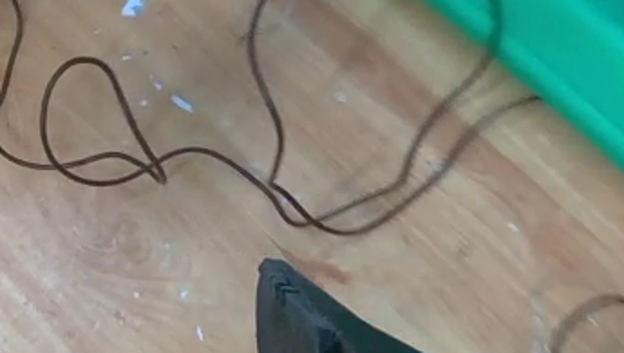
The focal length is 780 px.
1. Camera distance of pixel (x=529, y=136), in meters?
Maybe 0.276 m.
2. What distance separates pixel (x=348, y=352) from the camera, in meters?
It's roughly 0.100 m from the lens.
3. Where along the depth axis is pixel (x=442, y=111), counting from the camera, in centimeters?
Approximately 27.6 cm.
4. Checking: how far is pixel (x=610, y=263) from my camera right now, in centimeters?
About 27.1 cm from the camera.
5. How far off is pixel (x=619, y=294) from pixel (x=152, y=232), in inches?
Estimated: 5.8 in.
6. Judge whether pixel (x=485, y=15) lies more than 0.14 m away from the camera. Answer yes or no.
yes
